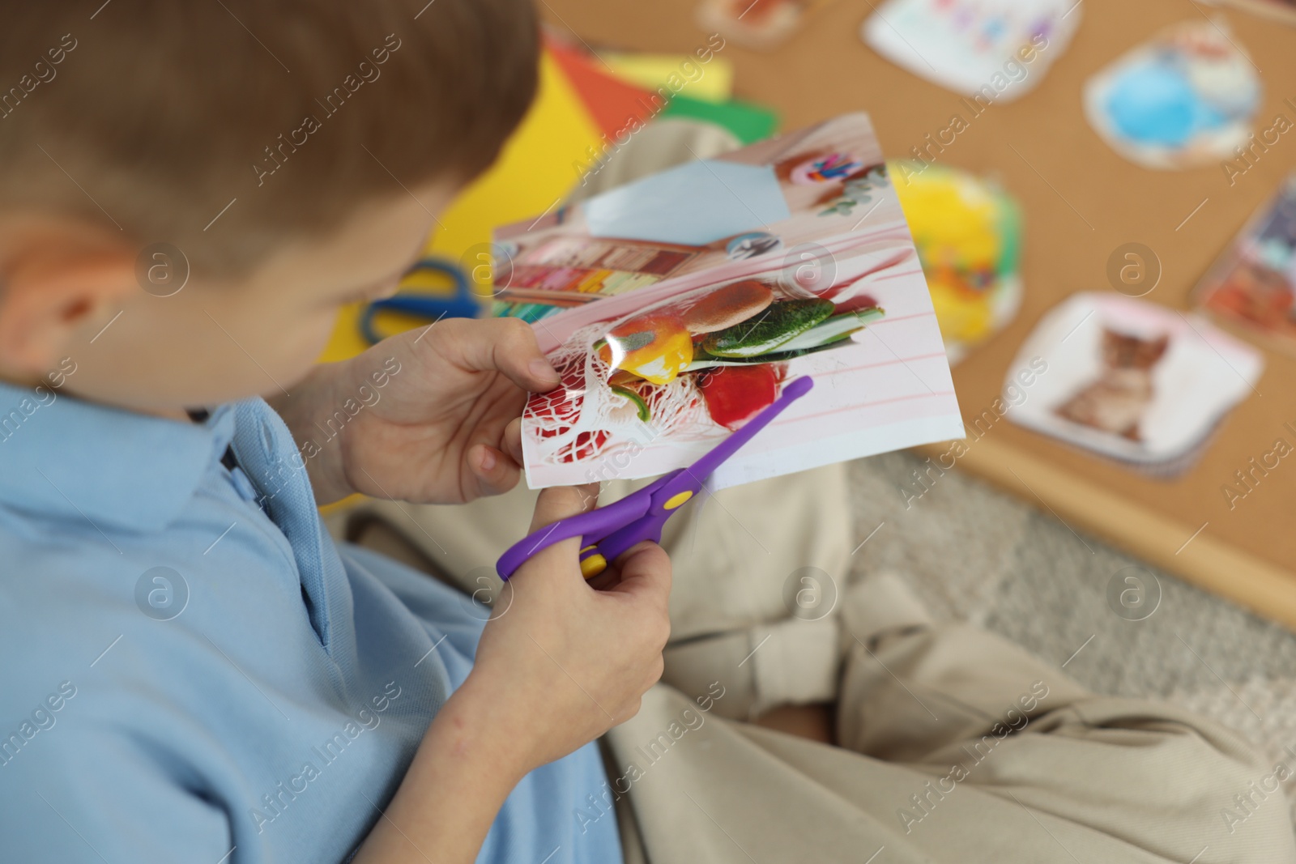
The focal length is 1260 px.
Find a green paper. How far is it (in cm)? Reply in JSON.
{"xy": [727, 117], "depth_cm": 79.1}
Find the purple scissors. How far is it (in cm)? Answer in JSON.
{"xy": [641, 504], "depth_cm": 40.3}
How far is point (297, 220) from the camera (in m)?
0.33
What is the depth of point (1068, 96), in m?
0.82
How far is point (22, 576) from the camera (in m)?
0.33
